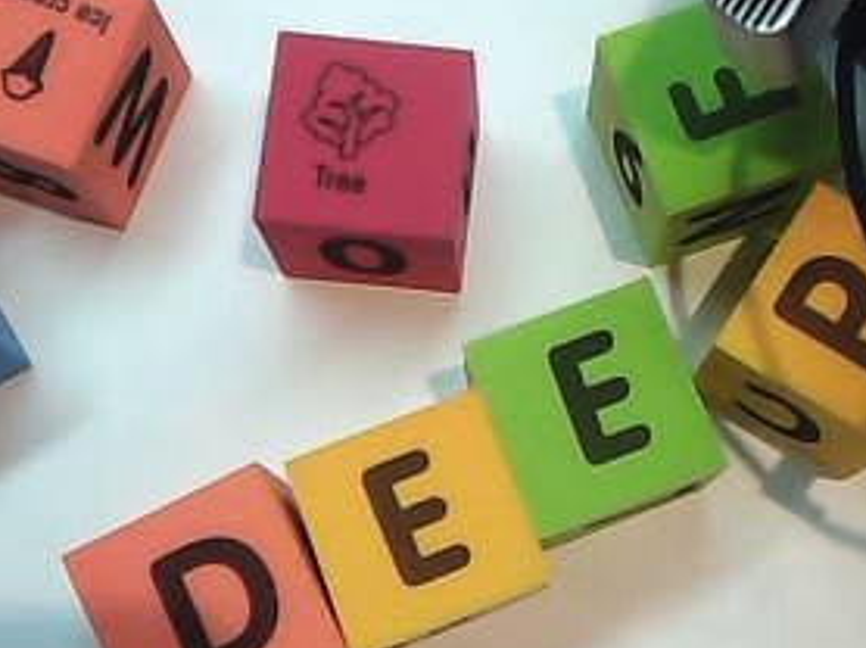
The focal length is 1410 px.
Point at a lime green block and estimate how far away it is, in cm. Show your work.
Location: (599, 412)
Opposite edges: (553, 313), (638, 507)
Size in the image = √((638 − 553)² + (507 − 313)²) = 212 px
True size ≈ 5.1 cm
Distance = focal length × true size / size in the image = 1410 × 5.1 / 212 = 33.9 cm
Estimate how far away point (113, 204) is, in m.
0.383
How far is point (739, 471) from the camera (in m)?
0.387
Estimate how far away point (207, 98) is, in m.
0.407
